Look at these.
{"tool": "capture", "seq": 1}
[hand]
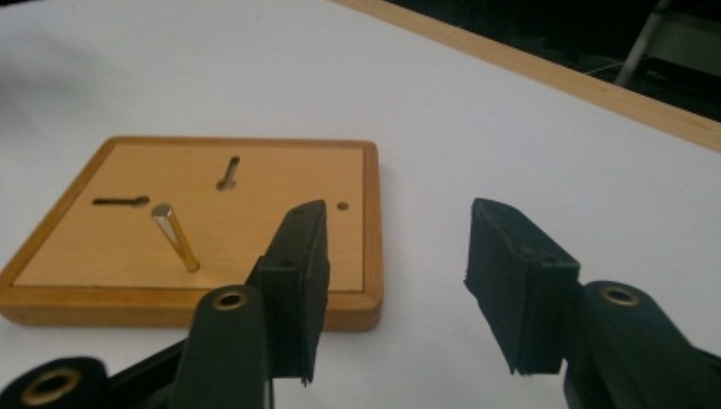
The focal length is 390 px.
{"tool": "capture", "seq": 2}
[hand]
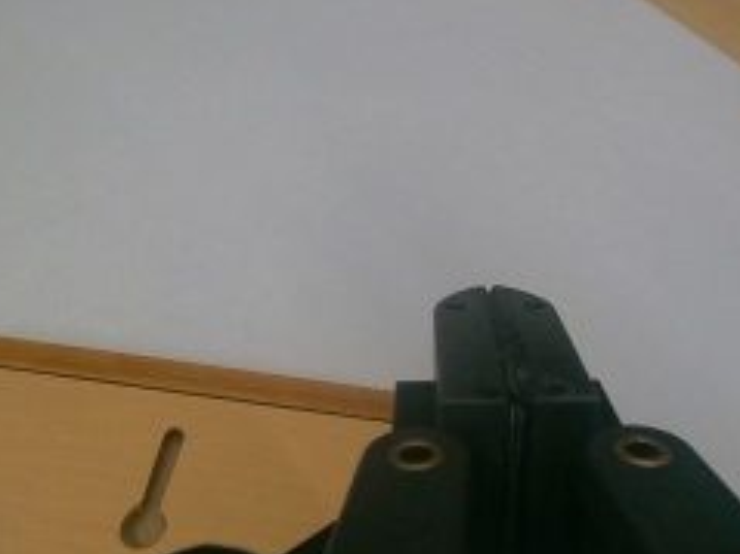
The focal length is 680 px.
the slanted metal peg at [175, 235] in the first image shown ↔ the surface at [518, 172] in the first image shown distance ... 216 mm
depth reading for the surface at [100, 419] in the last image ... 184 mm
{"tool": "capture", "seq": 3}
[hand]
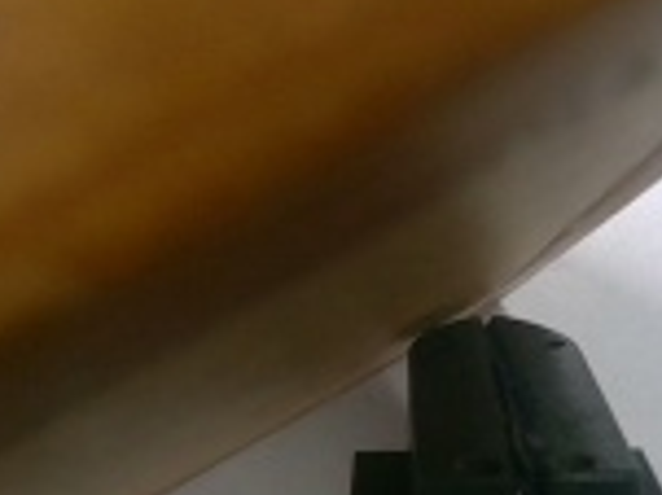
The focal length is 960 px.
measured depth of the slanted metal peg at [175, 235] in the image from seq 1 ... 161 mm
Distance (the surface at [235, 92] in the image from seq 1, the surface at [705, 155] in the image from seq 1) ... 371 mm
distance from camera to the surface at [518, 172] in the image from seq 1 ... 269 mm
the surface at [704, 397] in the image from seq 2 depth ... 200 mm
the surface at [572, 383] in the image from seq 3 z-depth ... 86 mm
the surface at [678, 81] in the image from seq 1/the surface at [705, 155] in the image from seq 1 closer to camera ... The surface at [705, 155] in the image from seq 1
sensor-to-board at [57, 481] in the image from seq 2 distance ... 175 mm
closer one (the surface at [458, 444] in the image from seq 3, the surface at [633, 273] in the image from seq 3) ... The surface at [458, 444] in the image from seq 3
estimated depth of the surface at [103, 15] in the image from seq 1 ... 417 mm
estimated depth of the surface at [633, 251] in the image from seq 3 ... 136 mm
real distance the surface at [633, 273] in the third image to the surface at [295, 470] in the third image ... 55 mm
